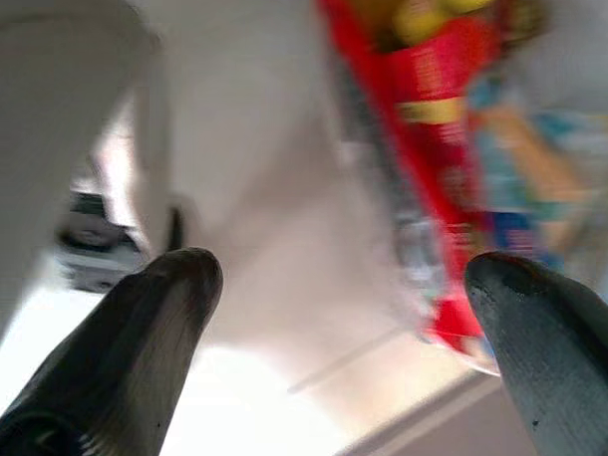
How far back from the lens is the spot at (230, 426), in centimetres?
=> 52.4 centimetres.
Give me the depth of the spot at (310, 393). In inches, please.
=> 21.7 inches.
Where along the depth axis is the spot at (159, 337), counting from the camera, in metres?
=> 0.068 metres.
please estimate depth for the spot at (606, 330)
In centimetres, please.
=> 6.3 centimetres.
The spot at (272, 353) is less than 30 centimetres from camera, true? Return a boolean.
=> False
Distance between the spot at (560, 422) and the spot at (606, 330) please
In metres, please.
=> 0.018 metres.
